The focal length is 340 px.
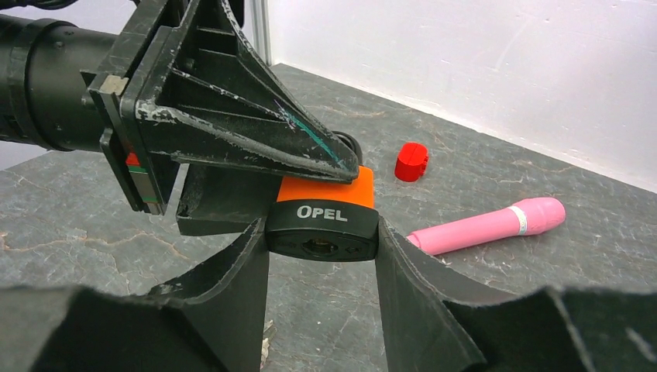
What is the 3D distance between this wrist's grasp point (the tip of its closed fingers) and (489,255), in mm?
327

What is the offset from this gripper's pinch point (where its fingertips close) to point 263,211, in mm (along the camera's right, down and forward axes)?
(-30, -5, 17)

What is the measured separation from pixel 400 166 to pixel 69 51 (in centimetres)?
42.1

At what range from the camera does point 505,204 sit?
0.474 metres

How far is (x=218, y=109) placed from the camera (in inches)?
5.21

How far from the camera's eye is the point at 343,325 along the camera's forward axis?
32.8 cm

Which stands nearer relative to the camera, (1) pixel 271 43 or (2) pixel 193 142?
(2) pixel 193 142

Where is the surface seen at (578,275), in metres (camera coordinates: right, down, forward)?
(0.291, 0.102, 0.383)

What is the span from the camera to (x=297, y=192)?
143mm

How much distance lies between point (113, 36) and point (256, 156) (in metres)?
0.091

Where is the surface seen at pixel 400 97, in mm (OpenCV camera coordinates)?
(157, -191, 710)

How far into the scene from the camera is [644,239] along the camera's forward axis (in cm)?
43.1

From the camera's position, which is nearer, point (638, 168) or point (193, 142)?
point (193, 142)

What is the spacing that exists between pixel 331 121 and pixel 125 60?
52.9 cm

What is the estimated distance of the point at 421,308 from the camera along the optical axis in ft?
0.233

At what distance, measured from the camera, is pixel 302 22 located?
0.770m

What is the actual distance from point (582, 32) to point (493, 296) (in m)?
0.593

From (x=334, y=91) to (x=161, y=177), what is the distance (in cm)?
63.6

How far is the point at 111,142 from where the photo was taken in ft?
0.392

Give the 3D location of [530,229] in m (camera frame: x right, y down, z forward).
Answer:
(0.247, 0.052, 0.404)

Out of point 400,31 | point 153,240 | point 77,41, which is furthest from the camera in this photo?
point 400,31

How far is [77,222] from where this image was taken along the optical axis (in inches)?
16.56

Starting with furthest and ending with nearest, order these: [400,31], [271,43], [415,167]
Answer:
[271,43] → [400,31] → [415,167]

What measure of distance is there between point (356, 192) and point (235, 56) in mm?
82

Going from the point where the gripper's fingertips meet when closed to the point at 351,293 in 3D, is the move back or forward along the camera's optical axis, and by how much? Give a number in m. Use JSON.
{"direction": "forward", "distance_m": 0.207}

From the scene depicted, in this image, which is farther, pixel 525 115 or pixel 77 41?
pixel 525 115

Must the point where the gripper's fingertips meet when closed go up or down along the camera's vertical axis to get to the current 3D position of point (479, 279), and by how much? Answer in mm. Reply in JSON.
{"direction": "down", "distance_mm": 87}
